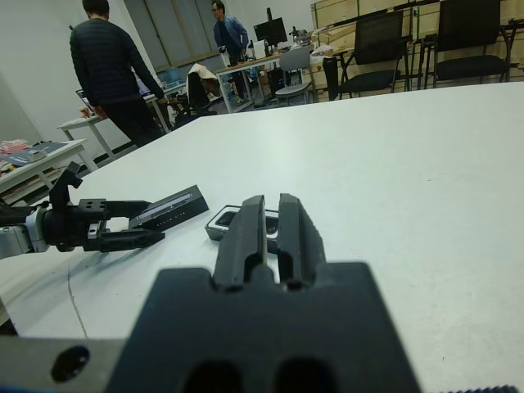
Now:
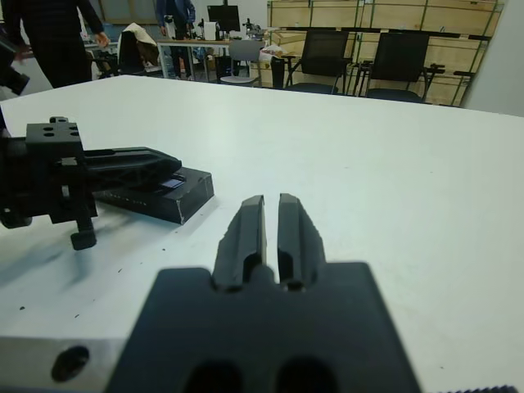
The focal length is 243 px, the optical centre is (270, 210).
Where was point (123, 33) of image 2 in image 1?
[189, 75]
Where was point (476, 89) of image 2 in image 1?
out of view
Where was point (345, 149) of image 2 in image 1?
[424, 158]
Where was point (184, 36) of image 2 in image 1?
[238, 61]
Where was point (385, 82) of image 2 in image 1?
[455, 51]
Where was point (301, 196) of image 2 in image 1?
[385, 220]
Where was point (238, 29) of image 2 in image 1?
[285, 39]
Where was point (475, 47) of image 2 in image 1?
out of view
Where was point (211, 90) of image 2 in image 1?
[275, 116]
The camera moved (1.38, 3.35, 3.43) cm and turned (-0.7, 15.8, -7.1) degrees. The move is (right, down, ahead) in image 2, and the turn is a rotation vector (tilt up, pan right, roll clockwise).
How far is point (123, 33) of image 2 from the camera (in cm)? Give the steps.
In image 1: (189, 75)
Lens distortion: small
Without the rotation = (189, 75) rotated by (0.7, -15.8, 7.1) degrees = (125, 38)
Shift in y = 38 - 33 = 5 px, too small to triangulate
Depth by eye ≈ 201.1 cm
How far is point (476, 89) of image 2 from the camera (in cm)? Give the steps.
In image 1: out of view, so can't triangulate
Depth by eye ≈ 222.4 cm
